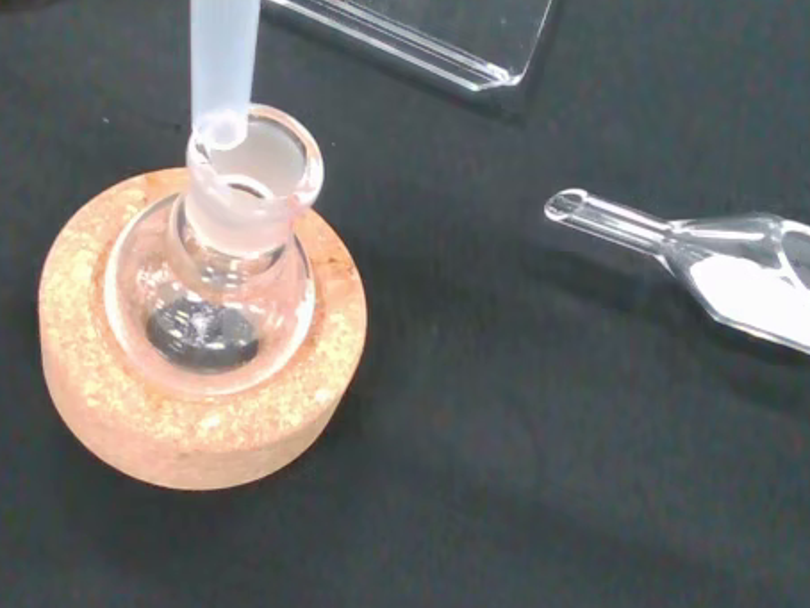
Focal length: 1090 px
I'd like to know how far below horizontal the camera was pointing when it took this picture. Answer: 57°
